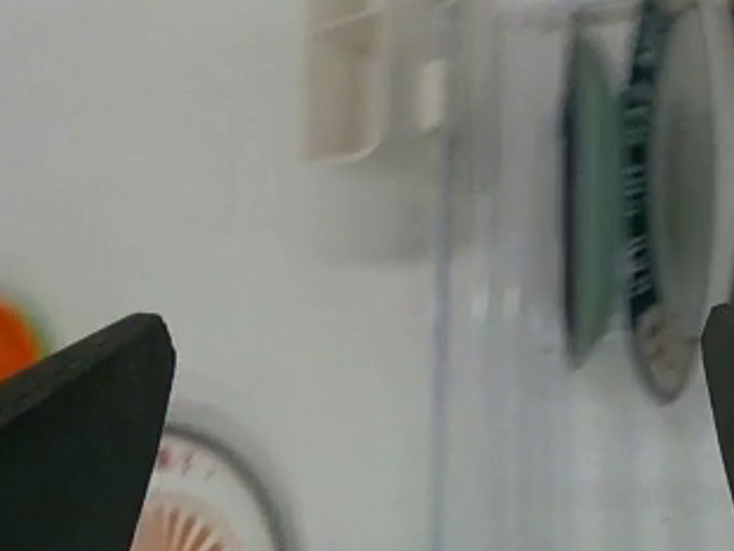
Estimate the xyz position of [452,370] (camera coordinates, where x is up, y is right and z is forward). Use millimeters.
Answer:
(-49, 45, 488)

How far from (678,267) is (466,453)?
17.0 cm

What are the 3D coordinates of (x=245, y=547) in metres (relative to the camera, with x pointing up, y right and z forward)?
(-0.143, -0.062, 0.511)

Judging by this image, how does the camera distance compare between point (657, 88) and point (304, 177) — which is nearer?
point (657, 88)

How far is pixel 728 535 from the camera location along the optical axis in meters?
0.415

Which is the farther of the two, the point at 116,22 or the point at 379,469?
the point at 116,22

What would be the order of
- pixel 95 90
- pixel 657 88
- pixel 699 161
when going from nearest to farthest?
pixel 699 161, pixel 657 88, pixel 95 90

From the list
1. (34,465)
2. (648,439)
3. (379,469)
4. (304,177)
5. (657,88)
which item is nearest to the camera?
(34,465)

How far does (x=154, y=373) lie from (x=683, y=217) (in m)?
0.253

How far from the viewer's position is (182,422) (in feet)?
1.820

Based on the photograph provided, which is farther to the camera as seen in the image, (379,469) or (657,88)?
(379,469)

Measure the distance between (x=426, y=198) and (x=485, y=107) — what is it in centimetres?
6.0

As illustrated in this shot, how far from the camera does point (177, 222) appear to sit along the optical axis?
0.584 metres

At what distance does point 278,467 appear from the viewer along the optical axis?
525 mm

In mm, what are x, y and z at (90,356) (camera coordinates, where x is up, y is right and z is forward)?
(-10, -36, 127)

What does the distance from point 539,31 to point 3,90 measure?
38.9cm

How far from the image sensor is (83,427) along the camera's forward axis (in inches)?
4.81

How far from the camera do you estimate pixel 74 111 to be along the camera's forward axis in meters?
0.637

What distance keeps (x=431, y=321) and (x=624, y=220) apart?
150 mm

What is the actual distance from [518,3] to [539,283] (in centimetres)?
15.7

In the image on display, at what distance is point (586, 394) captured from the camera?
0.454 meters

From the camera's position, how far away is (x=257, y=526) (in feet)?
1.665

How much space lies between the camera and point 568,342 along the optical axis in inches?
17.29
